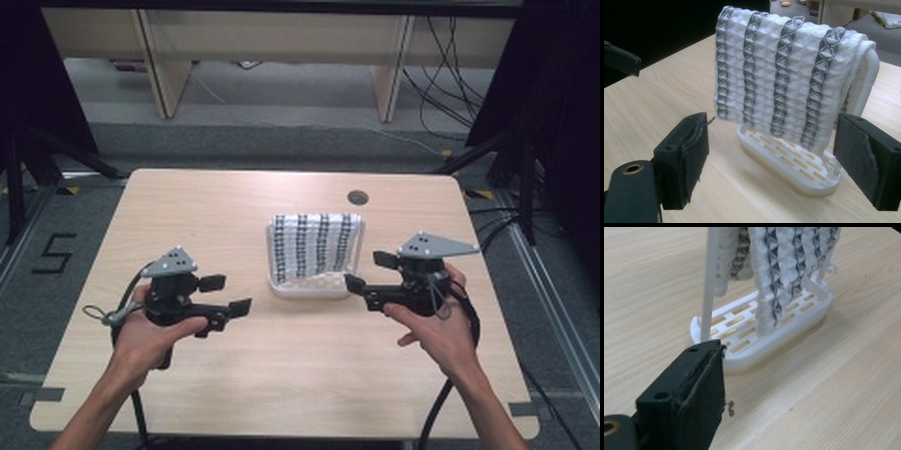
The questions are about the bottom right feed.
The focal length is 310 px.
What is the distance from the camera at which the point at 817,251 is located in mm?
241

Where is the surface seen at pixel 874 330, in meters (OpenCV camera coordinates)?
(0.142, -0.010, 0.341)

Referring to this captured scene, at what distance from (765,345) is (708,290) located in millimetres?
80

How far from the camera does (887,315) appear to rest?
361 mm

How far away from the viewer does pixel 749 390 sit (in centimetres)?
26.6

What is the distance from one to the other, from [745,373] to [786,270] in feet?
0.369

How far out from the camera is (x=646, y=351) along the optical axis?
28.0 centimetres

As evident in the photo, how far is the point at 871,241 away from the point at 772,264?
1.180 feet

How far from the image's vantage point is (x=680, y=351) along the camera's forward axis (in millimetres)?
285

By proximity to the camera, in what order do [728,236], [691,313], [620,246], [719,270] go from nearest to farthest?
[728,236]
[719,270]
[691,313]
[620,246]

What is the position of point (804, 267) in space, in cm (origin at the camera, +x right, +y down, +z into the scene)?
(3.9, -5.2, 22.1)

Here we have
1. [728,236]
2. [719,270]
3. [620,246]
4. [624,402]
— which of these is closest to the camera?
[728,236]

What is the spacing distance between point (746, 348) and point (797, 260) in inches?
4.02

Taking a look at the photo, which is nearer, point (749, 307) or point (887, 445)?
point (887, 445)

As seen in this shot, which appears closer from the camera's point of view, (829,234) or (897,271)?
(829,234)

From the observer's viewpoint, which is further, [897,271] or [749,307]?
[897,271]

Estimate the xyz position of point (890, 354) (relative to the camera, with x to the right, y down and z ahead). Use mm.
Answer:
(151, 17, 319)

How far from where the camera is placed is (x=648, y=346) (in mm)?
284

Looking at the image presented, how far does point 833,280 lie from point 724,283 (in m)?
0.202

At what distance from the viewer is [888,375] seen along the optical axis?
29.9 centimetres

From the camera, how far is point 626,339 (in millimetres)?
285

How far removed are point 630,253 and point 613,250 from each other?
0.057ft

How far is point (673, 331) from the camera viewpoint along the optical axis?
298 mm
